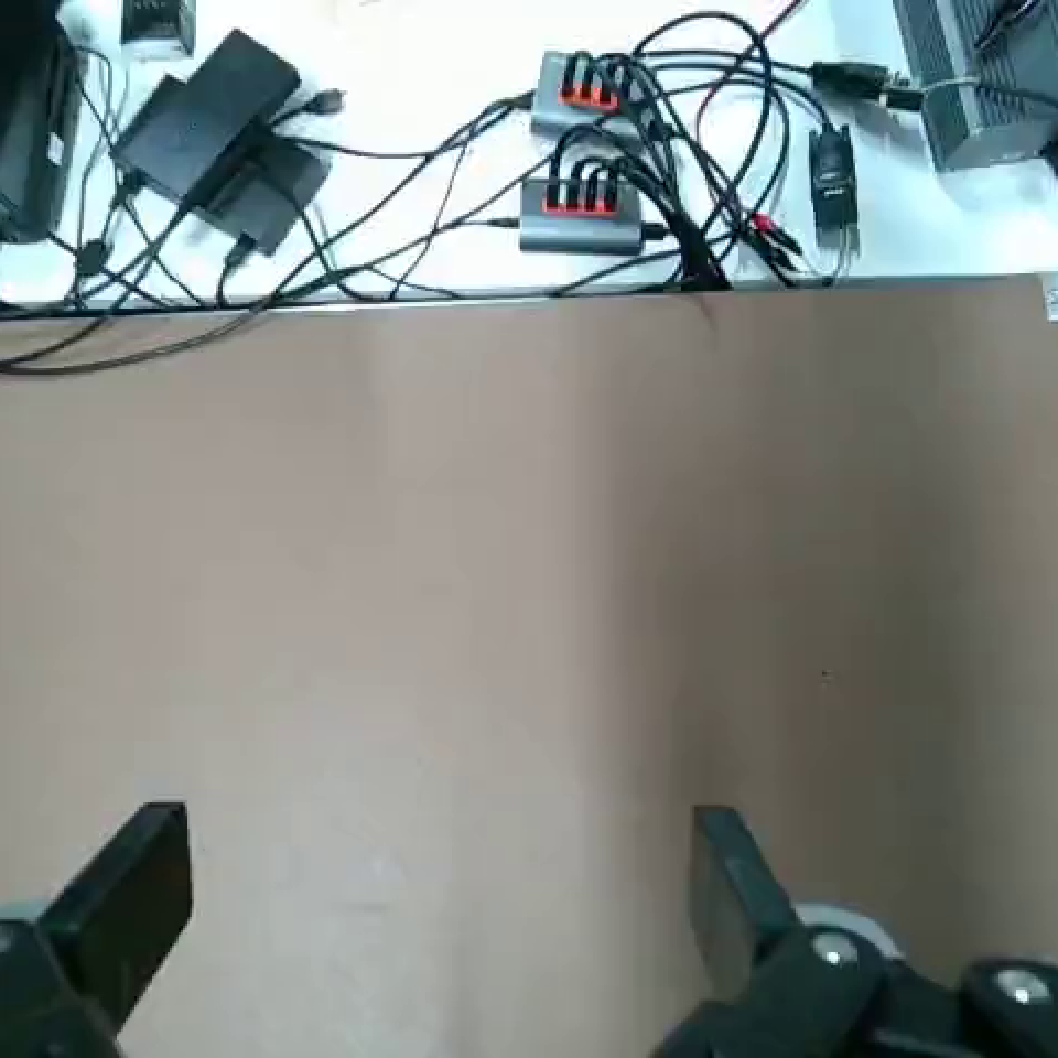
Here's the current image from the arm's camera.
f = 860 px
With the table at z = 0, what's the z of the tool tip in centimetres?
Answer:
47.7 centimetres
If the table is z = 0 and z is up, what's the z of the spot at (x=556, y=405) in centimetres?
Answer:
0.0 centimetres
